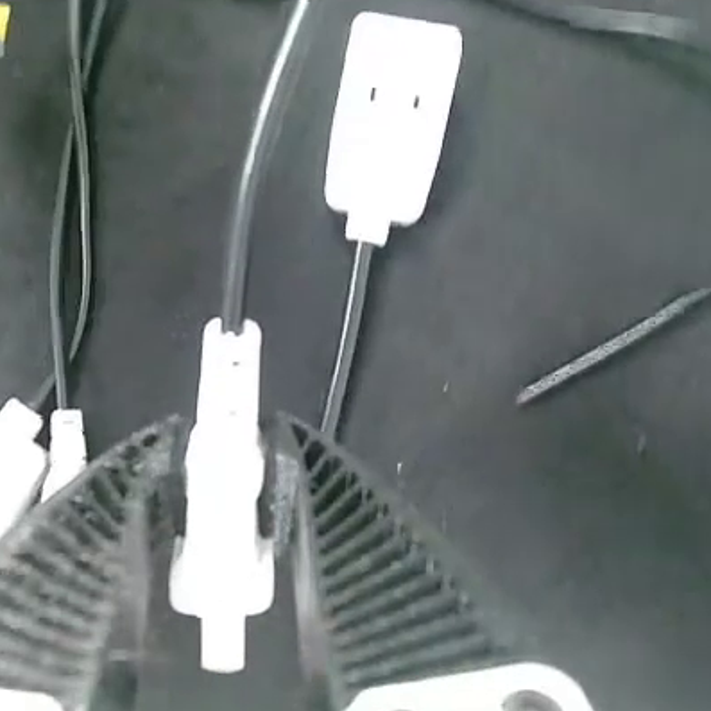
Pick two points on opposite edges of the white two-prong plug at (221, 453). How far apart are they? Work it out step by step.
True size ≈ 5.6 cm
Edge pixels: (221, 319), (221, 672)
Size in the image = 672 - 319 = 353 px
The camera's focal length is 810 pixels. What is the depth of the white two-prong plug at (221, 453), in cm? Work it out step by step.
Depth = focal length × true size / size in the image = 810 × 5.6 / 353 = 12.8 cm
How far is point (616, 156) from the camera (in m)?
0.232
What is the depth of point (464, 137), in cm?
23.5
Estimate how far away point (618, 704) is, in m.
0.231
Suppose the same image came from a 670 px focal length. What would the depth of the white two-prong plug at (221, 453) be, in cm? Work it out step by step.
Depth = focal length × true size / size in the image = 670 × 5.6 / 353 = 10.6 cm
